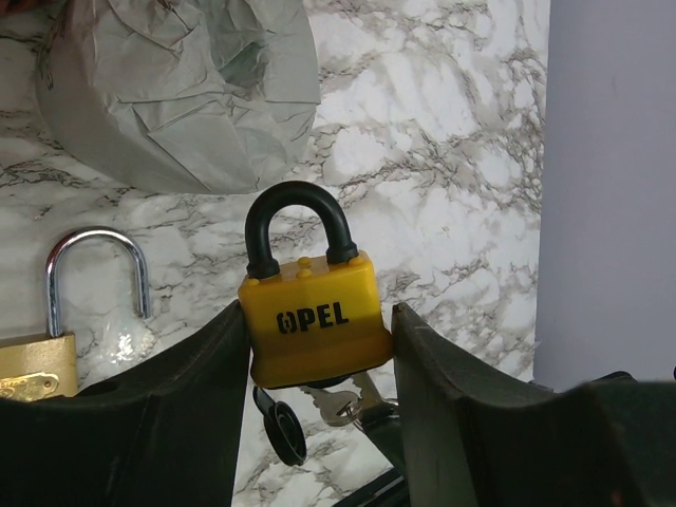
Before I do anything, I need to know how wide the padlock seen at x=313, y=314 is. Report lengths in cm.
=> 4.2 cm
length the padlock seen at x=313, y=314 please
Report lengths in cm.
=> 6.3 cm
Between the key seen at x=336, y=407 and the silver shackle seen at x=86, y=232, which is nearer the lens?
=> the key
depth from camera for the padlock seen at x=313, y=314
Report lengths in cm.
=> 12.7 cm
